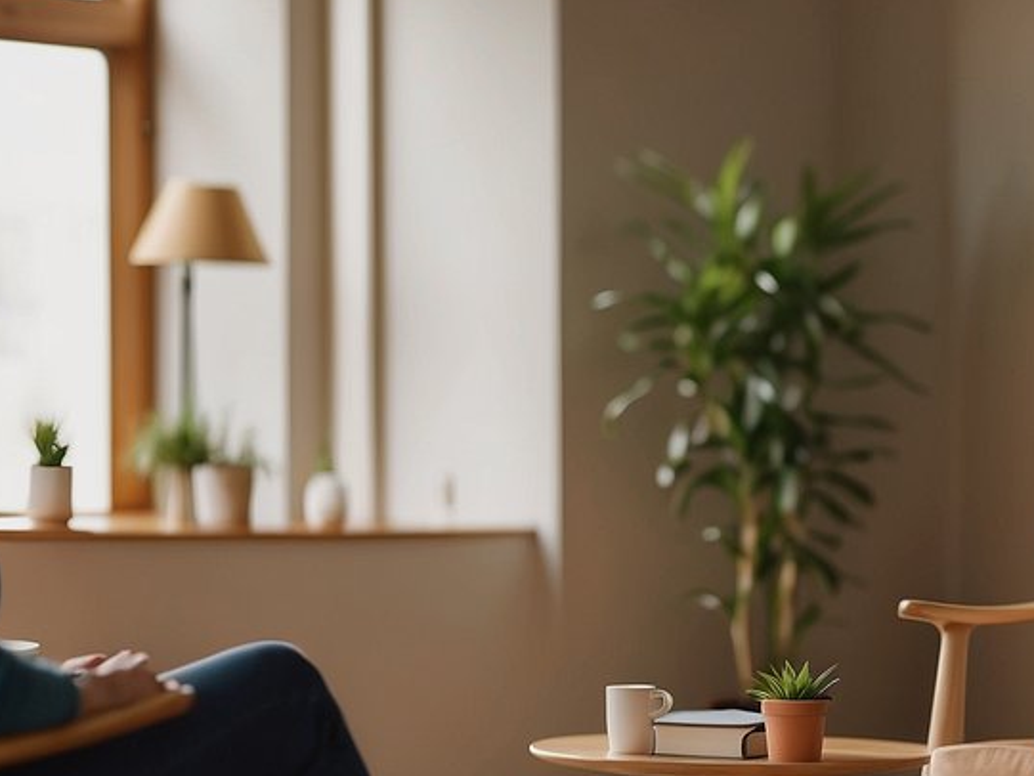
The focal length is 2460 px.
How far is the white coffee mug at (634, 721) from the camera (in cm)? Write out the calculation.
Endpoints: (638, 684), (638, 758)
Actual span ≈ 8.9 cm
Apparent span = 758 - 684 = 74 px
Depth = focal length · actual span / apparent span = 2460 · 8.9 / 74 = 295.9 cm
